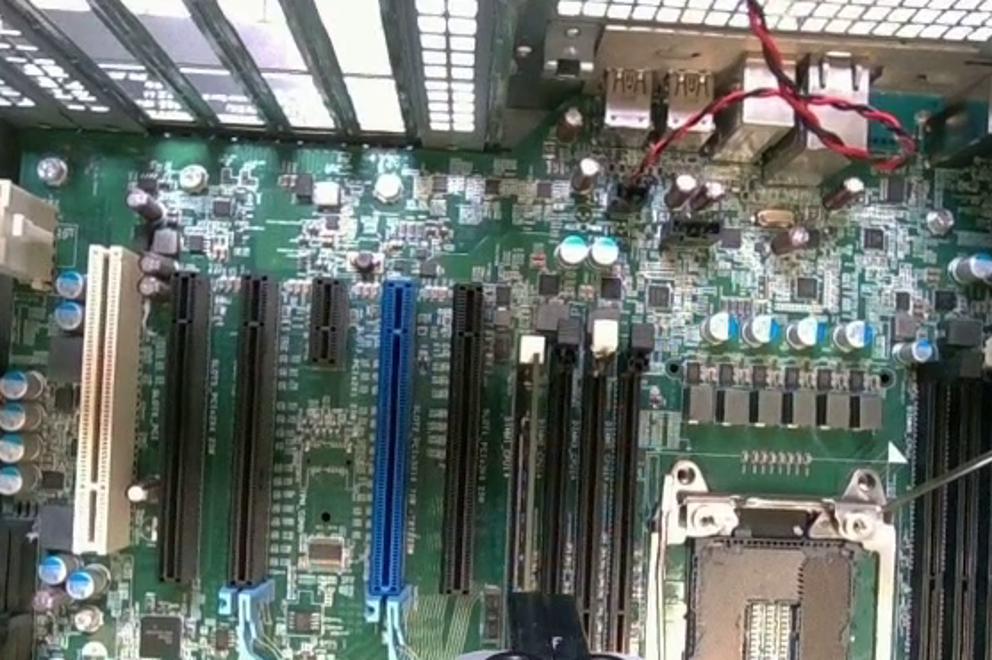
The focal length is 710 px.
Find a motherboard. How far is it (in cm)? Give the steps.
Location: (364, 395)
Edges: (1, 469), (922, 419)
Size in pixels = sqrt((922 - 1)^2 + (469 - 419)^2) = 922 px
Real size ≈ 27.2 cm
Distance = focal length * real size / size in pixels = 710 * 27.2 / 922 = 20.9 cm
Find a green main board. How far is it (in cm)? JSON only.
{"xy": [479, 216], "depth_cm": 21.1}
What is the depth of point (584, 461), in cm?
20.6
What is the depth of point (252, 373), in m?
0.200
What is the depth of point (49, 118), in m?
0.200
